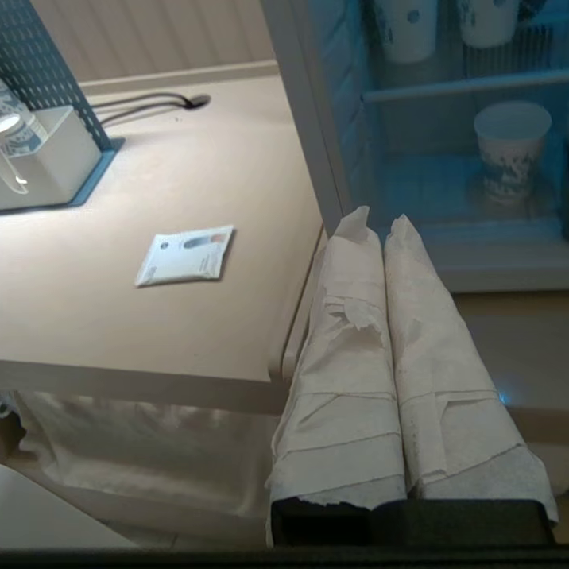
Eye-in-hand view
<question>Measured side to side, is the white cup at (512, 122) larger than 7.7 cm?
A: No B: Yes</question>
<answer>A</answer>
<question>Roughly how long would you say the white cup at (512, 122) is?
A: 6.3 cm B: 10.3 cm</question>
<answer>B</answer>
